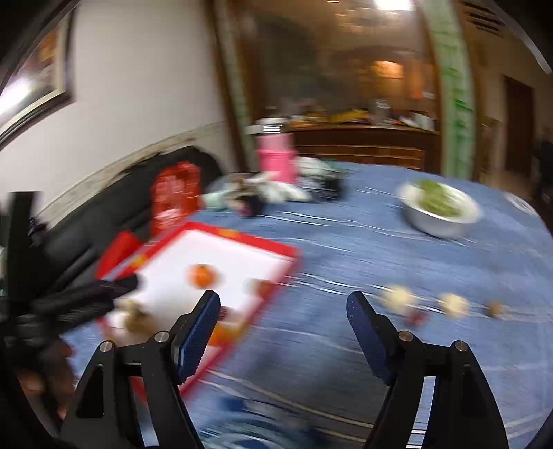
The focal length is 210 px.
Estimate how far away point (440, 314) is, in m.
0.18
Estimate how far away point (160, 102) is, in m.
1.14
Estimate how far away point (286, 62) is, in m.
1.14
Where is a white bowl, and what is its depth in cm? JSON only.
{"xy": [440, 226], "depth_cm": 26.1}
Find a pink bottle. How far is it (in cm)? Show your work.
Position in the image: (277, 153)
Endpoints: (259, 157), (296, 153)
Apparent size = √((296 − 259)² + (157 − 153)²) = 37 px
Actual size ≈ 9.1 cm
Depth = focal length × actual size / apparent size = 210 × 9.1 / 37 = 51.6 cm
